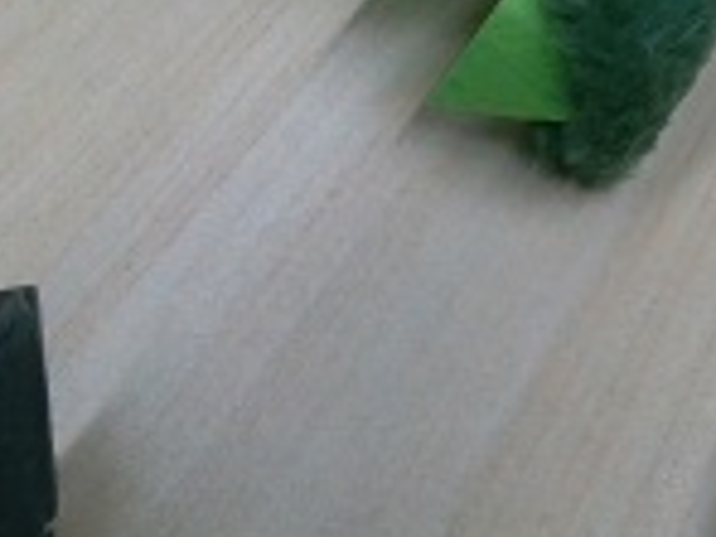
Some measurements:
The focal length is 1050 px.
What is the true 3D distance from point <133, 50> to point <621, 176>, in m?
approx 0.061 m
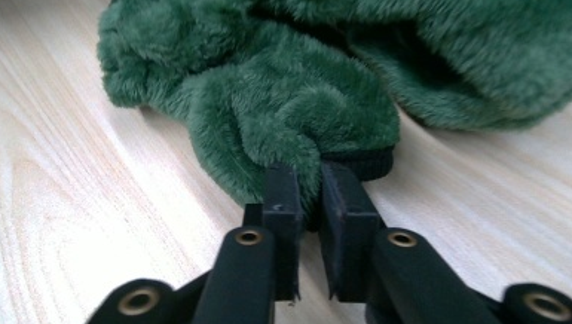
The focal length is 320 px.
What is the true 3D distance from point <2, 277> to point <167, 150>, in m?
approx 0.077 m
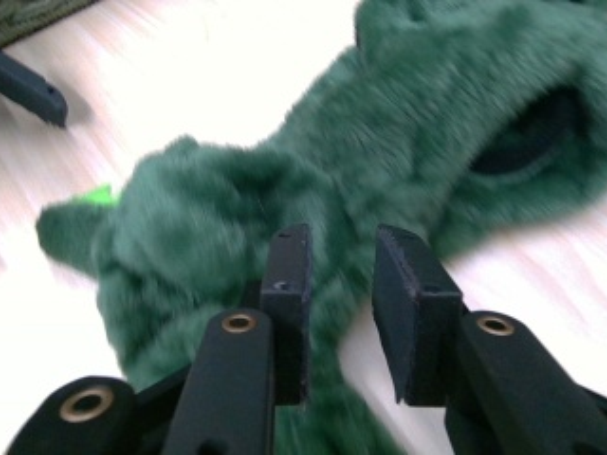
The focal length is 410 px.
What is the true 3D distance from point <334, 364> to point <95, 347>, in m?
approx 0.096 m
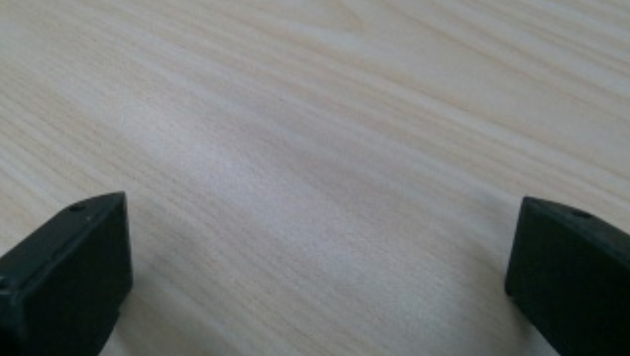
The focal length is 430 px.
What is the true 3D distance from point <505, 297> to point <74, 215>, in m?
approx 0.094 m
